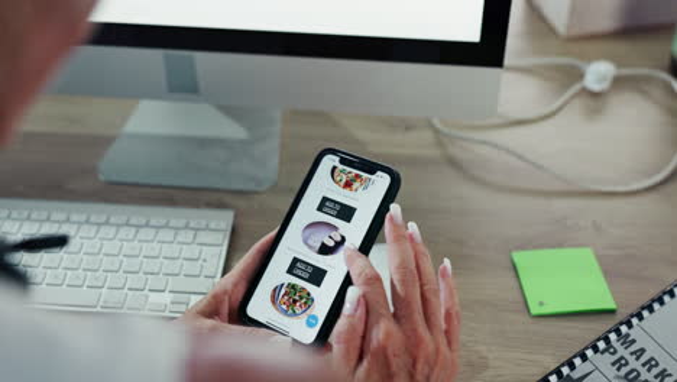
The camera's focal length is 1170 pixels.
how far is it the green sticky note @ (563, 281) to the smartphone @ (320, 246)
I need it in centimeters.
As the crow flies, the green sticky note @ (563, 281) to the smartphone @ (320, 246) is 19.7 centimeters.
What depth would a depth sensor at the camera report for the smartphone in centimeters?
Measured from the camera, the smartphone is 88.6 centimeters away.
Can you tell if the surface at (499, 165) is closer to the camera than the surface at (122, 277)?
no
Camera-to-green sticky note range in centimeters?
In this image, the depth of the green sticky note is roughly 92.2 centimeters.
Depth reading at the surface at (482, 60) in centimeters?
In camera coordinates, the surface at (482, 60) has a depth of 92.6 centimeters.
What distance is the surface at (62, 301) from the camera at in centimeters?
The distance from the camera to the surface at (62, 301) comes out to 89.5 centimeters.
